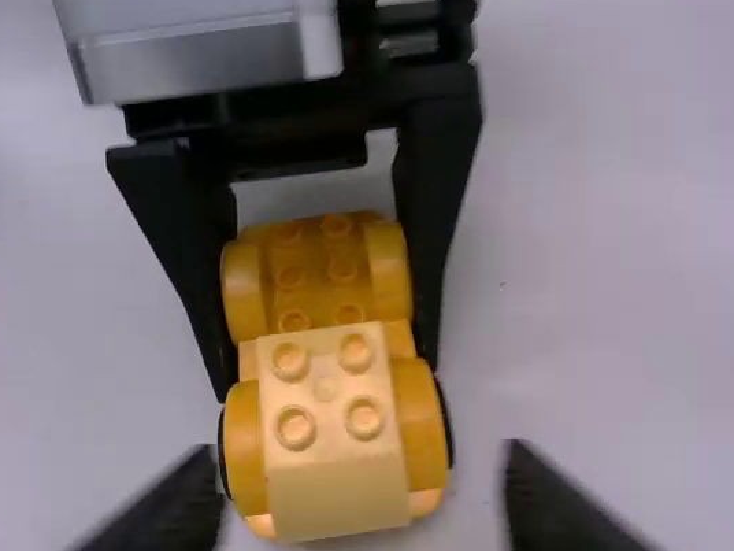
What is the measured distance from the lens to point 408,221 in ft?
0.488

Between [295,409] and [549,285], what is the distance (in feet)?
0.360

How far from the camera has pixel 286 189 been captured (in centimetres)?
22.8

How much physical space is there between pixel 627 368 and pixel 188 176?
0.481 feet

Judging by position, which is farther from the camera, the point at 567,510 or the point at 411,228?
the point at 411,228

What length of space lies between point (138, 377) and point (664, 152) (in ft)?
0.745

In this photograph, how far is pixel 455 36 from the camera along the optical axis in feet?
0.453

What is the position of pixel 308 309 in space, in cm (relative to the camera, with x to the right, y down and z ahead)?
(-1.6, 0.9, 14.8)

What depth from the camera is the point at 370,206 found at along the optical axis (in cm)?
22.1

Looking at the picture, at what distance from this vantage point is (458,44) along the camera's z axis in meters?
0.139

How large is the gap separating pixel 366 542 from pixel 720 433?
110 mm

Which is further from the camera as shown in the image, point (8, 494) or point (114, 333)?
point (114, 333)

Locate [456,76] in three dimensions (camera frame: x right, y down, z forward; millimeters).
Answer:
(22, -50, 134)

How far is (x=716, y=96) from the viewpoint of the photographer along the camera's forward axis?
24.7 centimetres

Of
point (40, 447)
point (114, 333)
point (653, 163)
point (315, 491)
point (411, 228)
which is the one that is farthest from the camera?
point (653, 163)

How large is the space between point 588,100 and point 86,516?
25.8 cm

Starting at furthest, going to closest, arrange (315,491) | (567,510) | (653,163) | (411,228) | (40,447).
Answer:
(653,163), (40,447), (411,228), (315,491), (567,510)

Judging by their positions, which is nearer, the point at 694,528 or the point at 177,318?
the point at 694,528

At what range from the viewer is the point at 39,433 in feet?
0.566

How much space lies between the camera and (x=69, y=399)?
17.9 centimetres

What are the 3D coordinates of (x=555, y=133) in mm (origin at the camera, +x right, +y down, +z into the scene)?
(84, -63, 239)

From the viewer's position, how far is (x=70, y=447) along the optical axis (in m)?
0.169

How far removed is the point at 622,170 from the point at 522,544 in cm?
19.7
